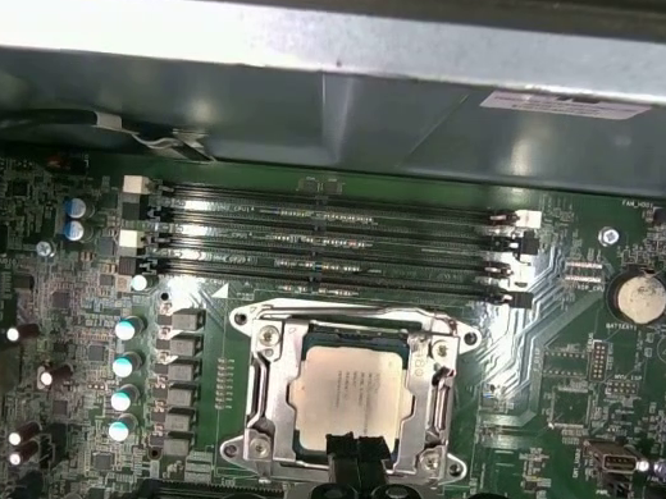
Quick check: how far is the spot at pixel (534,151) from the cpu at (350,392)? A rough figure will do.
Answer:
Approximately 12 cm.
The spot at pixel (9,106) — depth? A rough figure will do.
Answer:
14 cm or so.
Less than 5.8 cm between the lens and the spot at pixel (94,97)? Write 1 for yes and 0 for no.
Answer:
0
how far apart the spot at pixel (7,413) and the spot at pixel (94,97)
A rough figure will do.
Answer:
Close to 15 cm.
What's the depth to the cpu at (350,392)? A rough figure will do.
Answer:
20 cm, roughly.
